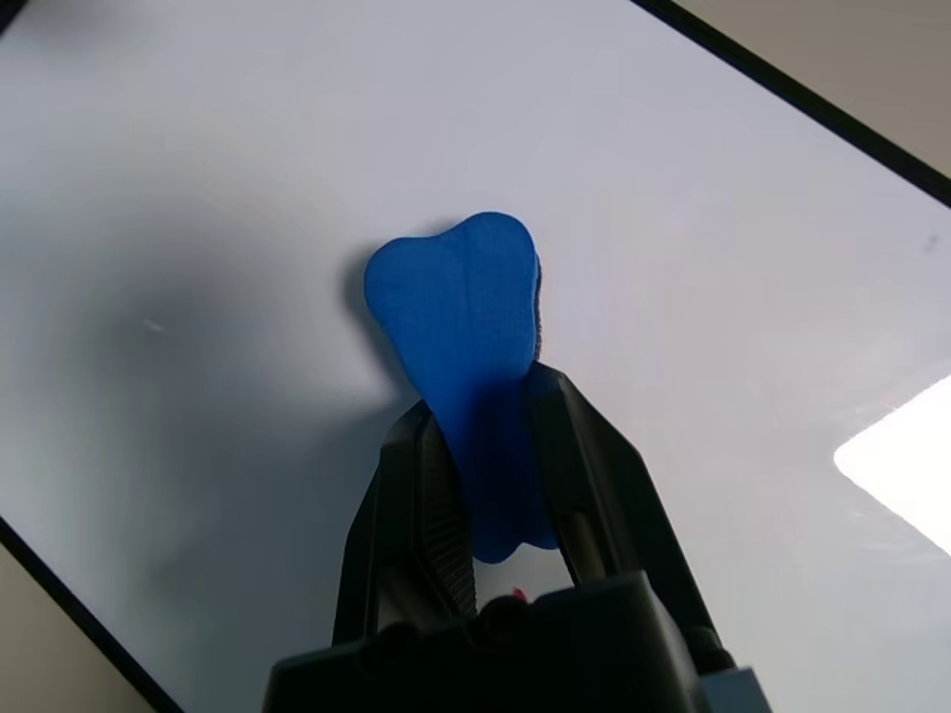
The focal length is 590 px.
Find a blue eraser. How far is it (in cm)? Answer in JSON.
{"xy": [450, 296], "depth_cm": 13.0}
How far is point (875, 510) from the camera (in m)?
0.151
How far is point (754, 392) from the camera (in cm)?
15.5
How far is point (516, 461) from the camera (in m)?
0.130
